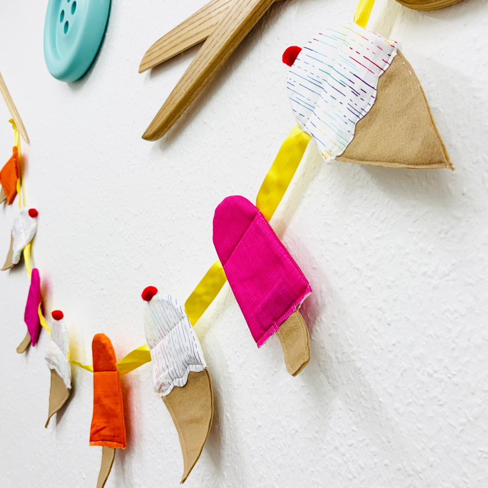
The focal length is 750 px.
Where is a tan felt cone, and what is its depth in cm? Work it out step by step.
Position in the image: (398, 125)
Opposite edges: (396, 166), (399, 51)
Size in the image = √((399 − 396)² + (166 − 51)²) = 115 px
Actual size ≈ 6.5 cm
Depth = focal length × actual size ÷ size in the image = 750 × 6.5 ÷ 115 = 42.4 cm
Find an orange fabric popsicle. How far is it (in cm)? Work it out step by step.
Position in the image: (106, 397)
Opposite edges: (102, 333), (110, 447)
Size in the image = √((110 − 102)² + (447 − 333)²) = 114 px
Actual size ≈ 9.8 cm
Depth = focal length × actual size ÷ size in the image = 750 × 9.8 ÷ 114 = 64.5 cm
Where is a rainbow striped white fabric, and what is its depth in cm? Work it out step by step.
Position in the image: (338, 83)
Opposite edges: (317, 146), (361, 27)
Size in the image = √((361 − 317)² + (146 − 27)²) = 127 px
Actual size ≈ 7.5 cm
Depth = focal length × actual size ÷ size in the image = 750 × 7.5 ÷ 127 = 44.3 cm
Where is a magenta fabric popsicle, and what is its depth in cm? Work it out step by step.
Position in the image: (257, 266)
Opposite edges: (228, 198), (279, 326)
Size in the image = √((279 − 228)² + (326 − 198)²) = 138 px
Actual size ≈ 9.1 cm
Depth = focal length × actual size ÷ size in the image = 750 × 9.1 ÷ 138 = 49.5 cm
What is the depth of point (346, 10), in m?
0.487
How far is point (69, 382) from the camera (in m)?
0.725
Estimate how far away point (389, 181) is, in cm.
44.6
